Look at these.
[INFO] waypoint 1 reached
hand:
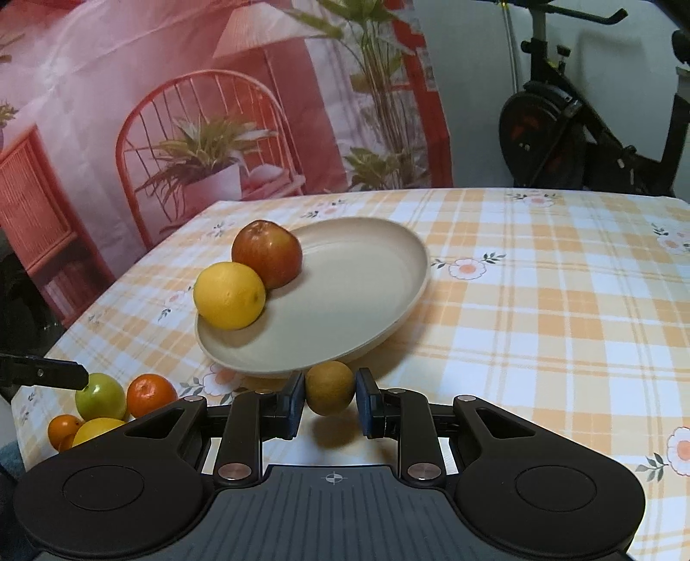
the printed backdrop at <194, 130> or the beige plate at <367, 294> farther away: printed backdrop
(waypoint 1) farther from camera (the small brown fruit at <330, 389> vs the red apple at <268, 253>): red apple
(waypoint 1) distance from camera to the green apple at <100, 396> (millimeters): 198
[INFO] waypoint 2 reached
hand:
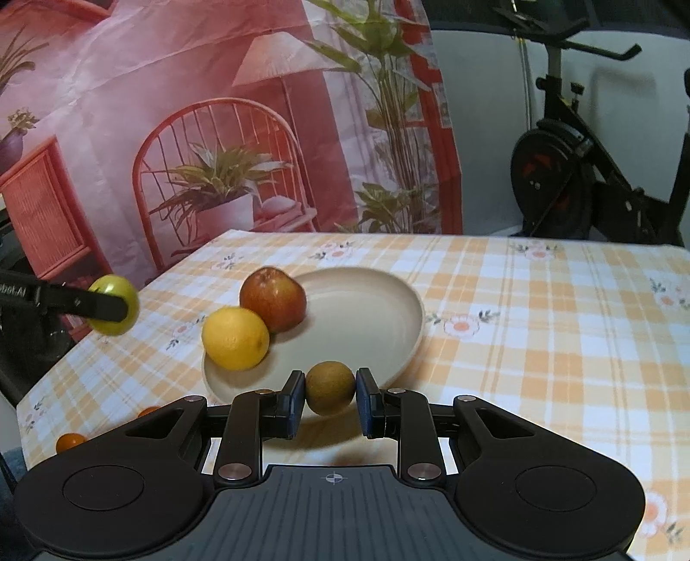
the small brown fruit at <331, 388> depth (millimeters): 126
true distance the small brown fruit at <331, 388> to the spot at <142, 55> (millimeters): 788
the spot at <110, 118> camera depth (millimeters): 499
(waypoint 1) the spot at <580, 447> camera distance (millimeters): 52
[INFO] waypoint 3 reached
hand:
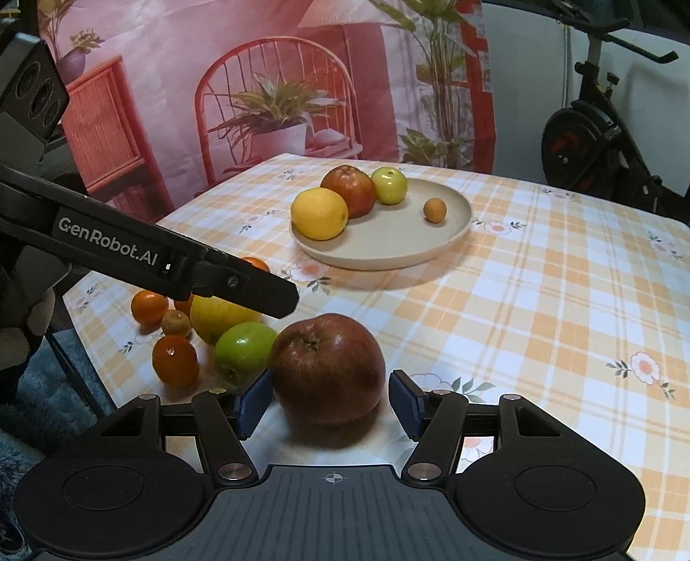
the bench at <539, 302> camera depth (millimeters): 221
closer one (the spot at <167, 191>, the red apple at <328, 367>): red apple at <328, 367>
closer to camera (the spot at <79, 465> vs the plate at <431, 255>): spot at <79, 465>
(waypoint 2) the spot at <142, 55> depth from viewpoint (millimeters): 460
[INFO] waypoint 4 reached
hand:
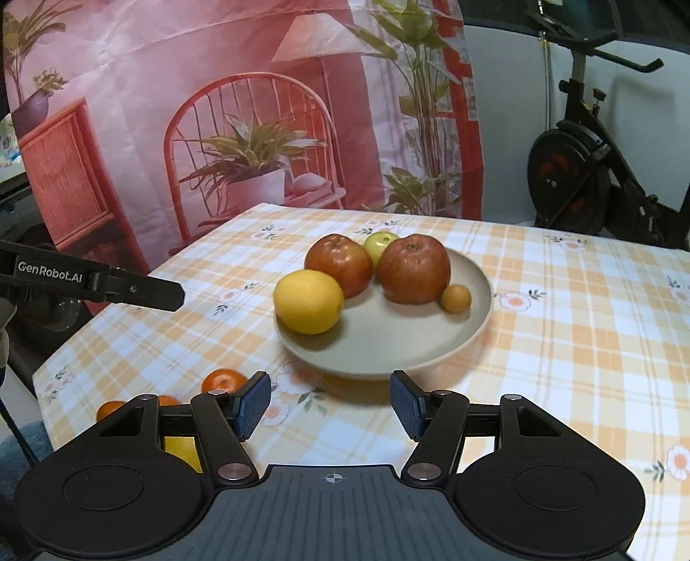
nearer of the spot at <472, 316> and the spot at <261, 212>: spot at <472, 316>
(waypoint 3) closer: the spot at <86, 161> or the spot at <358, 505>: spot at <358, 505>
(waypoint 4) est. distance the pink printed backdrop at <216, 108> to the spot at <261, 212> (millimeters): 267
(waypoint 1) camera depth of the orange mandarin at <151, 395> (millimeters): 193
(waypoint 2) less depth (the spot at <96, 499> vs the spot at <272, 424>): spot at <96, 499>
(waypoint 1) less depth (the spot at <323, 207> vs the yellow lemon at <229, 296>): yellow lemon at <229, 296>
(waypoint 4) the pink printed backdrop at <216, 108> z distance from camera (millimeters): 582
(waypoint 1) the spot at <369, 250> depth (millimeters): 295
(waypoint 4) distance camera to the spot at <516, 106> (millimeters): 1071
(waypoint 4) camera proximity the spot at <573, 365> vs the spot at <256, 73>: spot at <573, 365>
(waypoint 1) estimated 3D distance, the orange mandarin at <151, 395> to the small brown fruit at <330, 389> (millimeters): 144
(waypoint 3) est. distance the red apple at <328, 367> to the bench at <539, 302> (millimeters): 196
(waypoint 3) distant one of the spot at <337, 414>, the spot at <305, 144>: spot at <305, 144>
